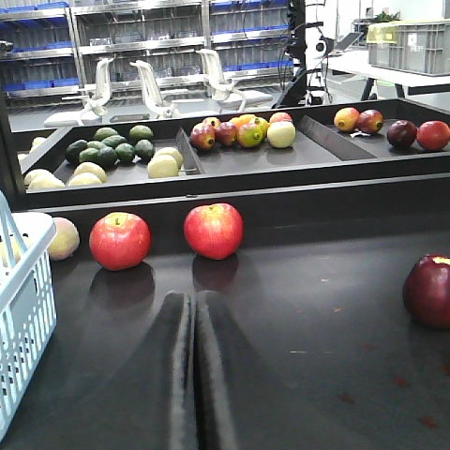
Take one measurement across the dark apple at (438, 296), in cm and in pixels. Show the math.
Real size ≈ 8.3 cm
Opposite edges: (434, 327), (445, 256)
Size in the image = √((445 - 434)² + (327 - 256)²) = 72 px
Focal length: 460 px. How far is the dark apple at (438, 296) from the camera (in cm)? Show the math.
Distance from the camera = focal length × real size / size in the image = 460 × 8.3 / 72 = 53.0 cm
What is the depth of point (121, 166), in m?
1.33
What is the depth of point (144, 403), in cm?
6.9
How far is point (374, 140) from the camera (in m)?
1.38
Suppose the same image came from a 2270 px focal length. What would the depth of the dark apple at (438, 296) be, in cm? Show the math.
Distance from the camera = focal length × real size / size in the image = 2270 × 8.3 / 72 = 261.7 cm
